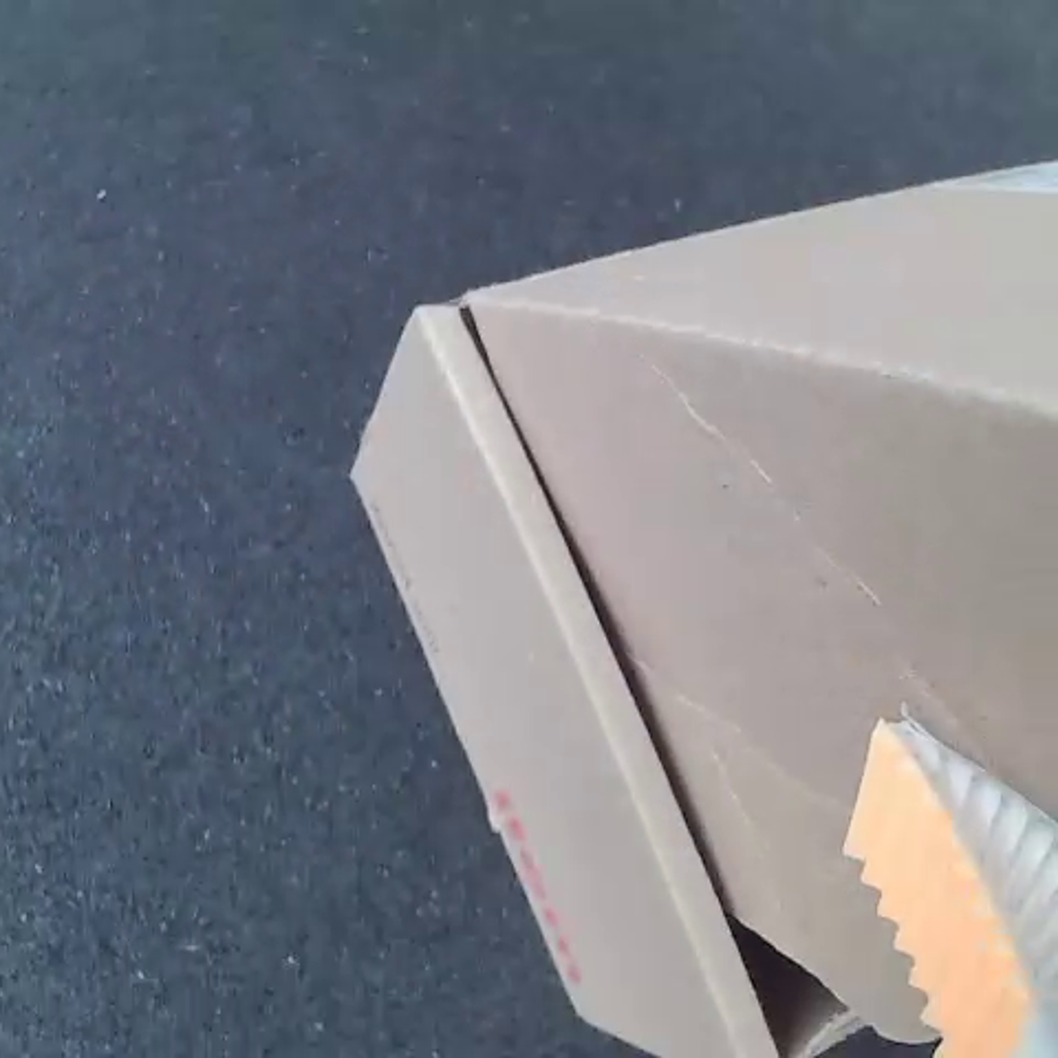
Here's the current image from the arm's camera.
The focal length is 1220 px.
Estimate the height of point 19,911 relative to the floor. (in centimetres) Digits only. 0.0
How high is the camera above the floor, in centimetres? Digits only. 24.0
